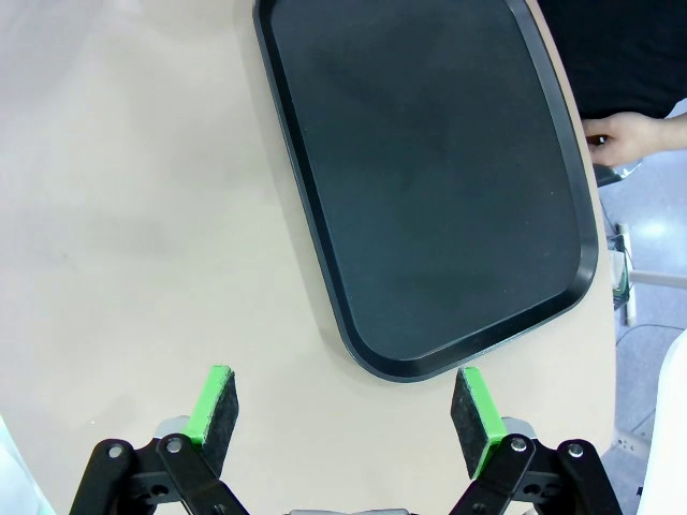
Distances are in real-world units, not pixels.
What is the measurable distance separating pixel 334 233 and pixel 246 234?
0.201ft

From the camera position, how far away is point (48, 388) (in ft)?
0.74

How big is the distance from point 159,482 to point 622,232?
183.9 cm

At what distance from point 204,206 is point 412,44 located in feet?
0.68

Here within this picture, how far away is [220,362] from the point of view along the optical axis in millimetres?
259

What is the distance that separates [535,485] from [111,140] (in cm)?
30.2

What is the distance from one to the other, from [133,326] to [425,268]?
0.720ft

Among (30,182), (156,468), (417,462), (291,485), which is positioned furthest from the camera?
(417,462)

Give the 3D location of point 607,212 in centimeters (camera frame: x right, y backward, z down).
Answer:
(115.4, -141.9, -23.5)

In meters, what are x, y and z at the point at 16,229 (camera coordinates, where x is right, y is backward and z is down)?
(-0.248, -0.215, -0.028)

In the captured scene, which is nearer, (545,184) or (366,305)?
(366,305)

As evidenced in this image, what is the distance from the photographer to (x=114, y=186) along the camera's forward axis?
234 mm

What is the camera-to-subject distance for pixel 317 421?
279mm

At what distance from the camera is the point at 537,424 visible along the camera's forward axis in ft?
1.09

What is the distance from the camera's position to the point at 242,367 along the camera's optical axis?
26.4 centimetres

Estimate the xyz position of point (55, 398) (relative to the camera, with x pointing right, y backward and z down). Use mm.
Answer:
(-227, -228, 103)

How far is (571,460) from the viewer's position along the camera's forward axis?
0.08m

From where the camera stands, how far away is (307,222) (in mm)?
256

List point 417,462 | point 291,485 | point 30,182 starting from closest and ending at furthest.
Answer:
point 30,182 < point 291,485 < point 417,462

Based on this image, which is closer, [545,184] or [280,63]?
[280,63]

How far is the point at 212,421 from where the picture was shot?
0.337ft

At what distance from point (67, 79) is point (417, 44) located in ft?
0.93

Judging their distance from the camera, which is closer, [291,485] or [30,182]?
[30,182]
